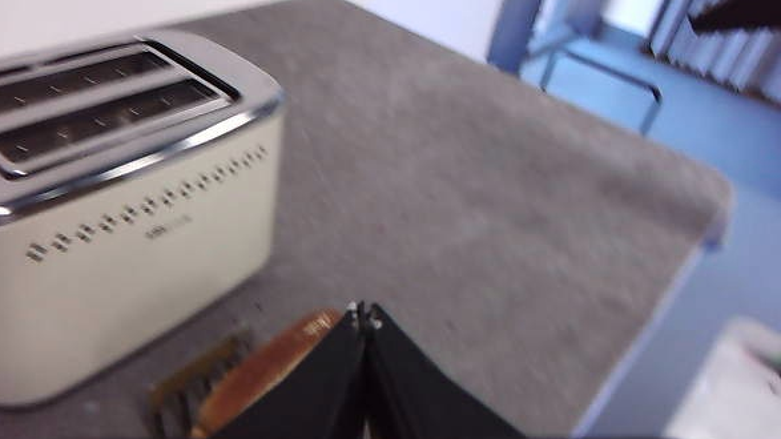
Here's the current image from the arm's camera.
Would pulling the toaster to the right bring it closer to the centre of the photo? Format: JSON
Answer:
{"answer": "yes"}
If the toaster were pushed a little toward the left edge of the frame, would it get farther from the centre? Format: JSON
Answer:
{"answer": "yes"}
